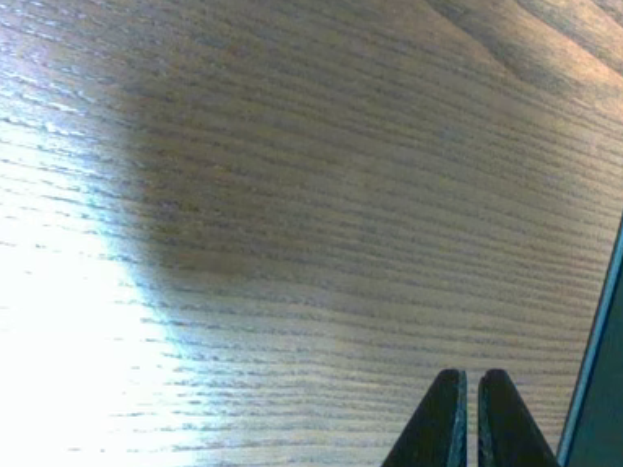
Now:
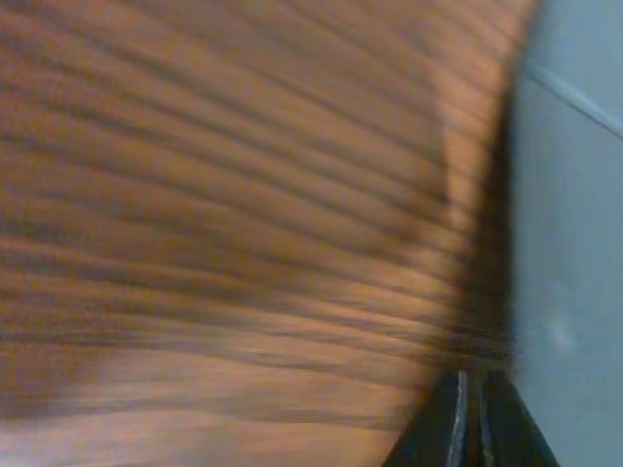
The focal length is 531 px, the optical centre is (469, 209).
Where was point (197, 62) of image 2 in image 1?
out of view
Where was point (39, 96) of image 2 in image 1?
out of view
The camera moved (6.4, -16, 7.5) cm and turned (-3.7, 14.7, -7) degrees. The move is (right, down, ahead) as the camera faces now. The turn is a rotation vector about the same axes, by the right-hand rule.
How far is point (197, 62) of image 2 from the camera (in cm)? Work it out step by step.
In image 1: out of view, so can't triangulate
Depth ≈ 7.9 cm
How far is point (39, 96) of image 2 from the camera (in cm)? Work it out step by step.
In image 1: out of view, so can't triangulate
Depth ≈ 6.8 cm
